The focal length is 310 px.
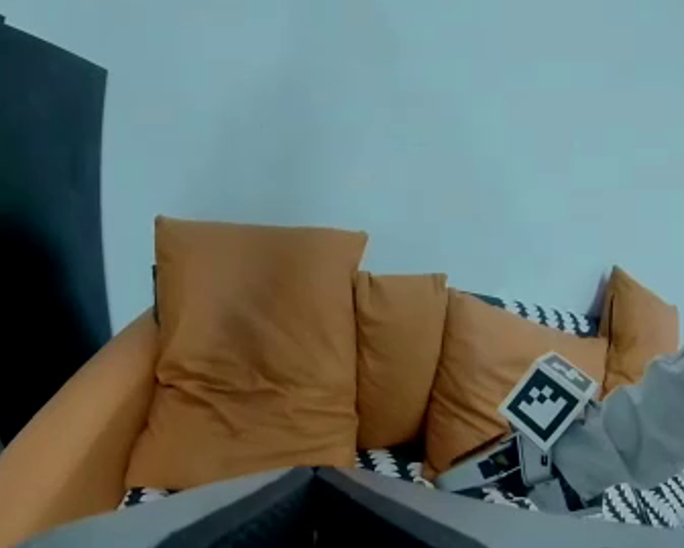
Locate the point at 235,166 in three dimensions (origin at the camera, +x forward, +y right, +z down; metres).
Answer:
(0.525, -0.188, -0.198)

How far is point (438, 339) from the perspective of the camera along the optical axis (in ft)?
1.774

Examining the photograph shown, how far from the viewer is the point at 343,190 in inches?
22.54

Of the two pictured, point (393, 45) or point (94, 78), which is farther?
point (393, 45)

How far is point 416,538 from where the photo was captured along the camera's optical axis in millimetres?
55

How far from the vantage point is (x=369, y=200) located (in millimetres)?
587

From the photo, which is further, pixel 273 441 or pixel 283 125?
pixel 283 125

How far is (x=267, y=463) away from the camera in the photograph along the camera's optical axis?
389 millimetres

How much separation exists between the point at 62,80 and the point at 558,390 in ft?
2.375

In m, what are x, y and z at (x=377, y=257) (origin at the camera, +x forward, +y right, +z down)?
(0.623, 0.072, -0.033)

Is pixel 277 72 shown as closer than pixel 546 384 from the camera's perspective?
No

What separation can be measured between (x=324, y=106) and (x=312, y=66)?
7.6 cm

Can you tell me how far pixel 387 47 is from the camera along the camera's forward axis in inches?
20.05

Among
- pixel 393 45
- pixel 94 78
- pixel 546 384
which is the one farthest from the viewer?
pixel 393 45

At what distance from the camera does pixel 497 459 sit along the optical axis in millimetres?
271

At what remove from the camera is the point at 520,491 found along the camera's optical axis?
0.830ft

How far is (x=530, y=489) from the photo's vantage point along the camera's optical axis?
0.243 meters

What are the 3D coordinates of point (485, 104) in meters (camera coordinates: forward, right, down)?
(0.559, 0.284, -0.337)

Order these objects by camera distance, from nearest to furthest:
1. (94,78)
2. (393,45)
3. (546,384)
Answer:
(546,384), (94,78), (393,45)

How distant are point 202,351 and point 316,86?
489 millimetres

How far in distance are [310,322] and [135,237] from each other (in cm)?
38.5

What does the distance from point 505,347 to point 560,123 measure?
19.76 inches

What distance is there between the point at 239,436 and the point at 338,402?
17.0 centimetres
